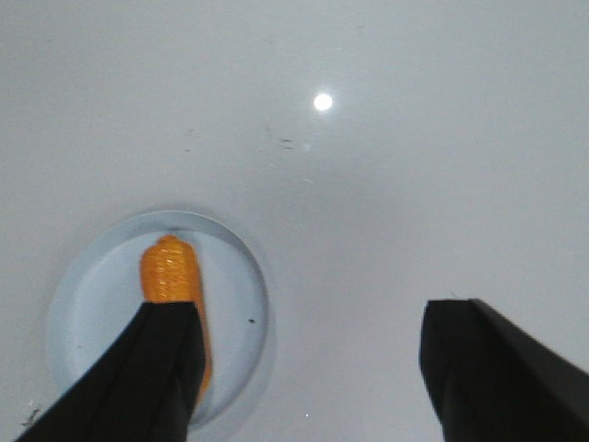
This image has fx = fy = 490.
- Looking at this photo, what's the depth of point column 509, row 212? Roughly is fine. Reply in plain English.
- The z-distance from the camera to point column 509, row 212 is 407 millimetres.
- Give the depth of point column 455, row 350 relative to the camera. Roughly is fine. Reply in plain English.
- Point column 455, row 350 appears at a camera distance of 94 millimetres.
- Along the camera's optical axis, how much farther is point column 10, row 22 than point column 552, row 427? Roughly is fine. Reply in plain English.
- In this image, point column 10, row 22 is behind point column 552, row 427 by roughly 426 millimetres.
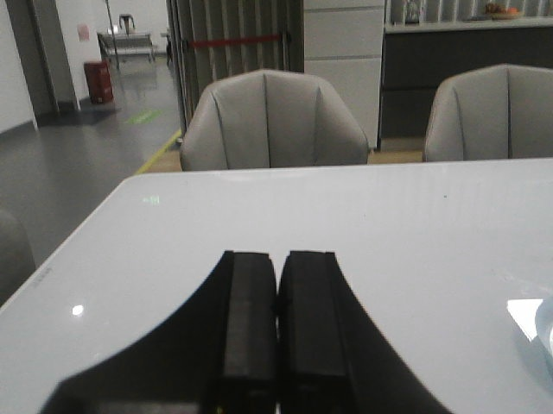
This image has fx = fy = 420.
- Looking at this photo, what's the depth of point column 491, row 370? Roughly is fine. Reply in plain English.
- The z-distance from the camera to point column 491, row 370 is 381 millimetres.
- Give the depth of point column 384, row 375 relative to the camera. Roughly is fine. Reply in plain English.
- Point column 384, row 375 appears at a camera distance of 71 millimetres.
